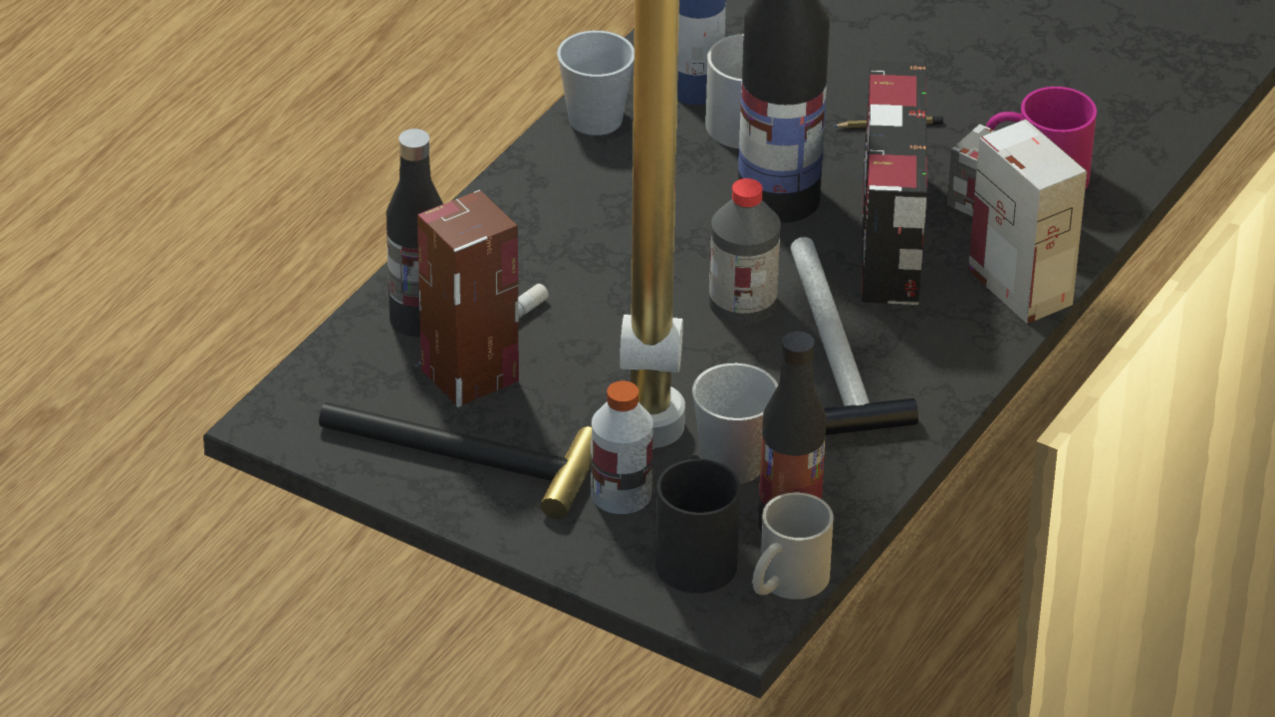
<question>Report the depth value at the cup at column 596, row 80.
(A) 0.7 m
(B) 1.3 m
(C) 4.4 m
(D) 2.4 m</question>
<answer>C</answer>
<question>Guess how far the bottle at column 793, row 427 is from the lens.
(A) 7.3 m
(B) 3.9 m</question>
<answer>B</answer>
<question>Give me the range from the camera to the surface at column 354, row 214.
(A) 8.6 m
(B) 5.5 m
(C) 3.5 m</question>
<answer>B</answer>
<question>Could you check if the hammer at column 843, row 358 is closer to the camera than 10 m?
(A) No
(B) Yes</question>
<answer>B</answer>
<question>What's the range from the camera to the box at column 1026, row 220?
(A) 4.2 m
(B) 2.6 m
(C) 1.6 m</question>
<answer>A</answer>
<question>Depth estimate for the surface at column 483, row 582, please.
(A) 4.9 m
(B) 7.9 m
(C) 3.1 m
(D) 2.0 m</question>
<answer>A</answer>
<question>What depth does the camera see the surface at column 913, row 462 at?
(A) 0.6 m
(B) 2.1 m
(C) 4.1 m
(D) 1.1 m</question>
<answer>C</answer>
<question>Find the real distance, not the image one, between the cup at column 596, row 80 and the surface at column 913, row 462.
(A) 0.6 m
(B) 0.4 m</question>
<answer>A</answer>
